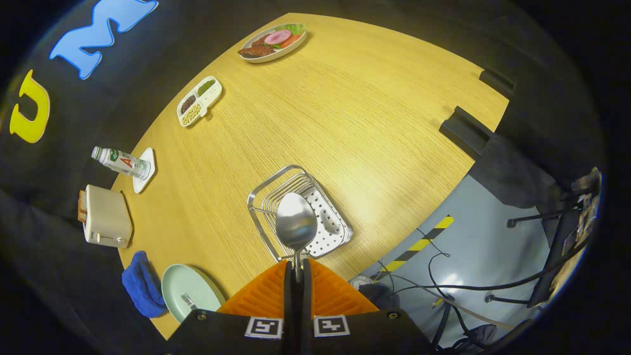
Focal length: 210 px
**Question:** Is the pale green plate at (x=191, y=291) nearer than 130 millimetres to the camera or not? Return a boolean.
**Answer:** false

**Question:** am i right that point (x=200, y=177) is further from camera than the white coaster at (x=144, y=171)
Return a boolean.
**Answer:** false

**Question:** How far from the camera would you say the divided dish at (x=200, y=100) is (mm)? Digits only.
**Answer:** 501

**Question:** For this image, is the camera closer to point (x=121, y=178) or not, when compared with the light wooden table at (x=332, y=135)? Return a boolean.
**Answer:** false

**Question:** Along the viewing direction, how far away is the blue cloth at (x=143, y=284) (mm)? Digits only.
**Answer:** 298

**Question:** does point (x=289, y=323) exceed 100 millimetres in distance from the camera
Return a boolean.
**Answer:** false

